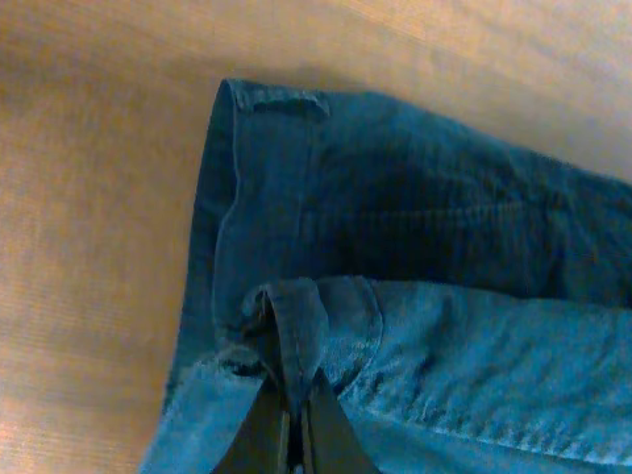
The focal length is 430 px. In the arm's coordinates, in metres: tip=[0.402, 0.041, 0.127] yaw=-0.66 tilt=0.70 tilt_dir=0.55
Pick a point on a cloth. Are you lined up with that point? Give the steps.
Cloth: pixel (344, 188)
Spot straight below the gripper: (222, 348)
Gap right in the picture: about 0.065 m
Gap up in the picture: about 0.089 m
Picture right, in the arm's axes = (cos(yaw), sin(yaw)) = (cos(-0.66), sin(-0.66)) = (0.790, -0.613)
Picture up, in the arm's axes = (-sin(yaw), cos(yaw)) = (0.613, 0.790)
Move = gap right * picture right + gap up * picture up = 0.065 * (0.790, -0.613) + 0.089 * (0.613, 0.790) = (0.106, 0.030) m
New position = tip + move = (0.402, 0.041) + (0.106, 0.030) = (0.508, 0.071) m
Distance to move = sqrt(0.106^2 + 0.030^2) = 0.110 m
Lined up (within 0.02 m)? 0.110 >= 0.02, so no
